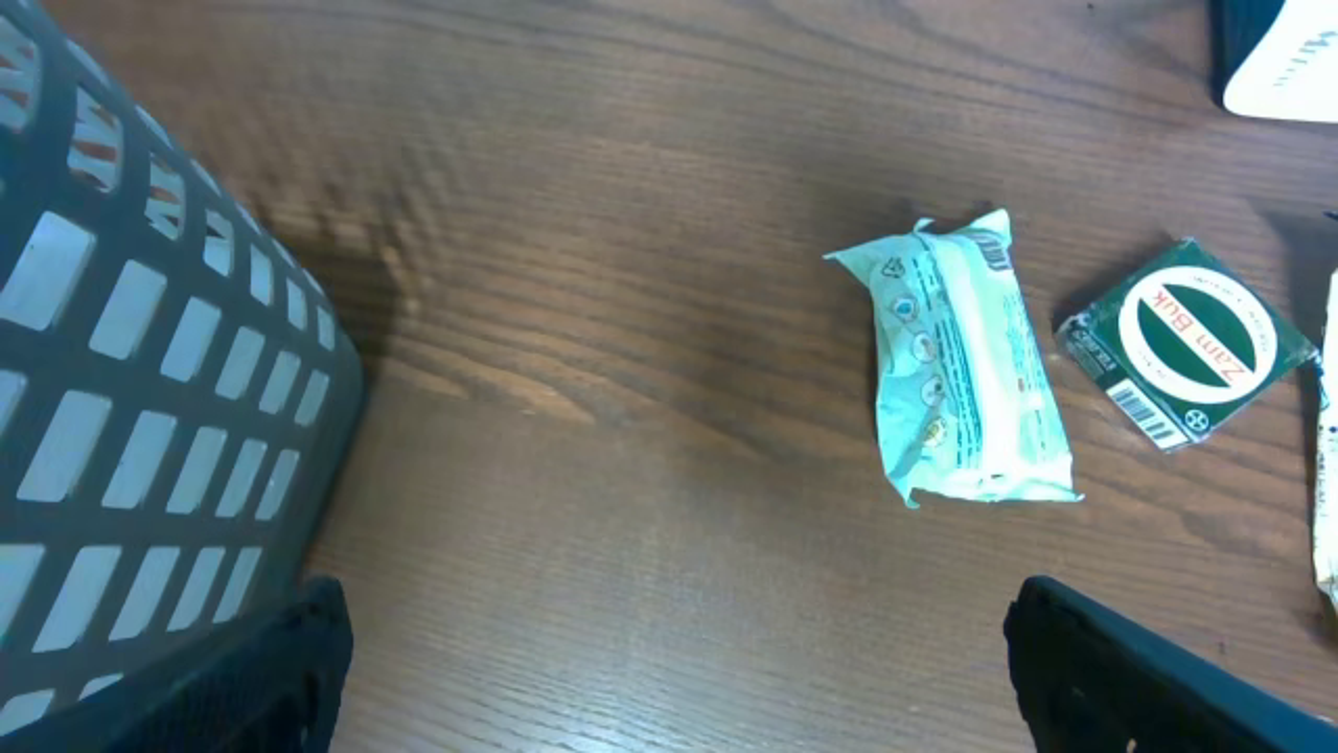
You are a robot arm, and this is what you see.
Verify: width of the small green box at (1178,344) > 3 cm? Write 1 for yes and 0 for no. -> 1
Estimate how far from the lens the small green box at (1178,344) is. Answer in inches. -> 10.2 in
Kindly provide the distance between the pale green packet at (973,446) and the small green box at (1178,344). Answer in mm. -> 95 mm
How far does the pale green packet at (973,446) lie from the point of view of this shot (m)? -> 0.247 m
